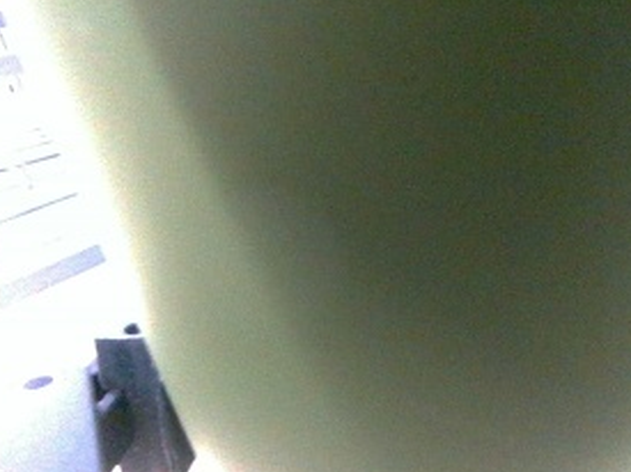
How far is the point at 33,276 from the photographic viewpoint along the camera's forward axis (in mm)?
237

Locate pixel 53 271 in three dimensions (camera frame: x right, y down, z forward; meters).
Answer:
(-0.118, 0.016, 0.243)

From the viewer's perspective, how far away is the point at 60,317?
0.230 meters

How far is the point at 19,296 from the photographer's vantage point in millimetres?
237

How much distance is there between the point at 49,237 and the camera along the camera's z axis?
9.80 inches

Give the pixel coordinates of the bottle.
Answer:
(489, 230)

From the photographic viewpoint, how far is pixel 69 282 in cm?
24.9

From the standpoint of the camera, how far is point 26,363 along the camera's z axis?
0.210 meters

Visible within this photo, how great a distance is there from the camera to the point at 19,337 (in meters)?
0.222

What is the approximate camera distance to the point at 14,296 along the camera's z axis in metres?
0.235
